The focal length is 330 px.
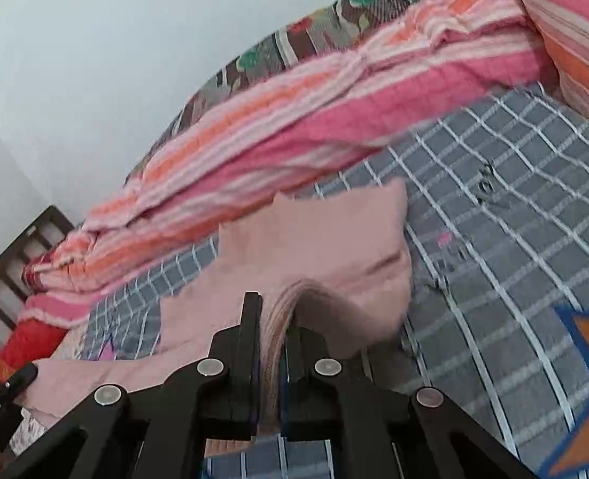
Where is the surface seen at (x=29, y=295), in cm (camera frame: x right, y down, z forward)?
(-103.8, 24.5, 98.0)

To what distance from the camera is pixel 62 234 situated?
1226mm

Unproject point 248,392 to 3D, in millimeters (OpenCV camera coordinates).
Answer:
(-11, 39, 77)

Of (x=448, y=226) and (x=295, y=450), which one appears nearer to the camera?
(x=295, y=450)

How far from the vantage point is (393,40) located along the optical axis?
1.438ft

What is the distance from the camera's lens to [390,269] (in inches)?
12.48

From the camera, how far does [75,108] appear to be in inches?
34.24

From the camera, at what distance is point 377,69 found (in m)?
0.455

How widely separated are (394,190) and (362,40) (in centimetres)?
31.3

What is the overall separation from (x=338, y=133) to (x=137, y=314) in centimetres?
51.8

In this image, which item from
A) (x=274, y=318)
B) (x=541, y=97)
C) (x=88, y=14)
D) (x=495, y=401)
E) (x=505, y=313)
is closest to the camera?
(x=274, y=318)

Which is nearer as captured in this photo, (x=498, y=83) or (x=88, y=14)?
(x=498, y=83)

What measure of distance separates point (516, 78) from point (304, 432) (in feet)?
1.749

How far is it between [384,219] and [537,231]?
6.98 inches

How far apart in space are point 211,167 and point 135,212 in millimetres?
234

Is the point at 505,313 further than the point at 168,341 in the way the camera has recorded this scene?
No

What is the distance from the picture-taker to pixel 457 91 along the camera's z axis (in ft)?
1.346

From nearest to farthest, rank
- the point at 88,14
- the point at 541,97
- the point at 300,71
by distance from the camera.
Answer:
the point at 541,97 → the point at 300,71 → the point at 88,14

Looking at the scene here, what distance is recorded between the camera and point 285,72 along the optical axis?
56.2cm

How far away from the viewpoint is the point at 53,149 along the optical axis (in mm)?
995

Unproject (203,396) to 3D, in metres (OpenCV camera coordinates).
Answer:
(-0.022, 0.039, 0.073)

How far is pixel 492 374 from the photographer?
0.596ft

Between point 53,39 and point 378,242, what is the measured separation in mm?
1171
